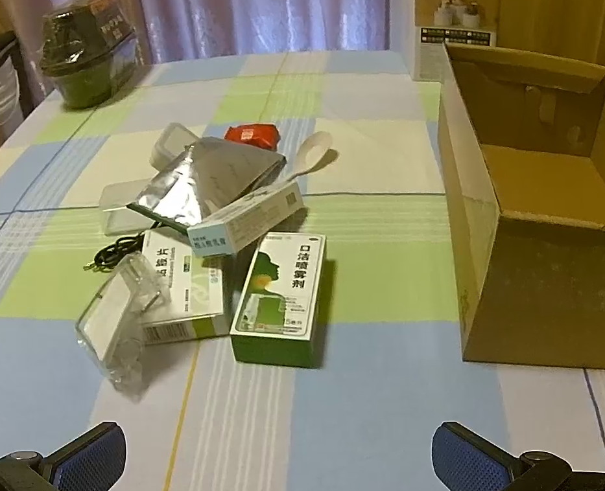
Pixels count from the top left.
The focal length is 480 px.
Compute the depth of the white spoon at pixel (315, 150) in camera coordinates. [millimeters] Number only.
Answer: 557
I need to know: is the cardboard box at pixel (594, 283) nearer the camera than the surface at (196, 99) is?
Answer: Yes
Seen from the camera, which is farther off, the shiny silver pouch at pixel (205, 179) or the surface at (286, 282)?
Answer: shiny silver pouch at pixel (205, 179)
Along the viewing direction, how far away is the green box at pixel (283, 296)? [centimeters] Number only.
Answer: 35.4
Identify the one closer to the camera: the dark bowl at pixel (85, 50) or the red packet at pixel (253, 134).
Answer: red packet
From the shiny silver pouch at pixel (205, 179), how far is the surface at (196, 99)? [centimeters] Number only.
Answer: 33.0
